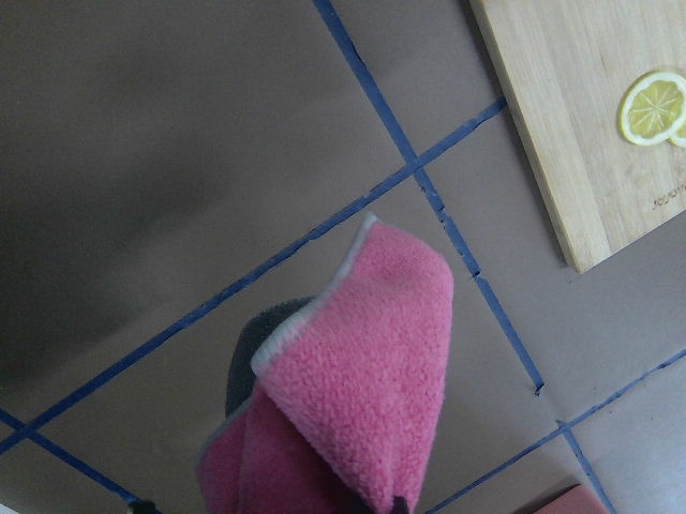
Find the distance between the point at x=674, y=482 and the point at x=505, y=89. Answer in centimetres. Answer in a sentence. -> It comes to 65.9 cm.
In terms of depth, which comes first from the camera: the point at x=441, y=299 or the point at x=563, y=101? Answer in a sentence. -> That would be the point at x=441, y=299.
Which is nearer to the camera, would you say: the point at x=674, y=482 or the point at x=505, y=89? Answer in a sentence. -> I'd say the point at x=505, y=89.
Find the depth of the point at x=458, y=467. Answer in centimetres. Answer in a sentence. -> That's 57.9 cm.
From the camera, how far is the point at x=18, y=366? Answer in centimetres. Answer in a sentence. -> It's 39.6 cm away.
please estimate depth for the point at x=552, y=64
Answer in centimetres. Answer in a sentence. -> The camera is 37.0 cm from the point at x=552, y=64.
